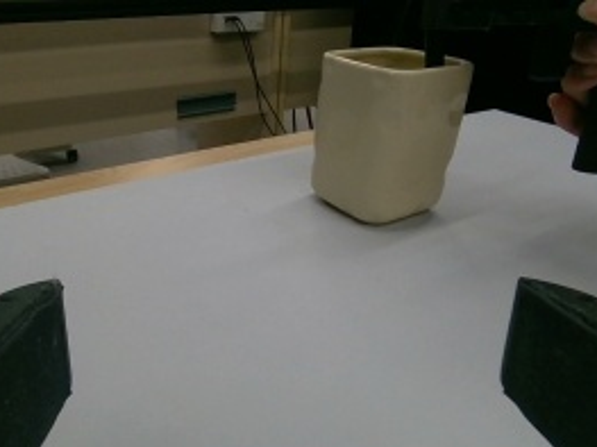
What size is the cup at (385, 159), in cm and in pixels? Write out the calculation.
True size ~ 13.5 cm
Edges: (377, 224), (399, 48)
Size in pixels = sqrt((399 - 377)**2 + (224 - 48)**2) = 177 px
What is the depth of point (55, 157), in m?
2.071
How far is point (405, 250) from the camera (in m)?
0.328
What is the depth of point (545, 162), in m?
0.475
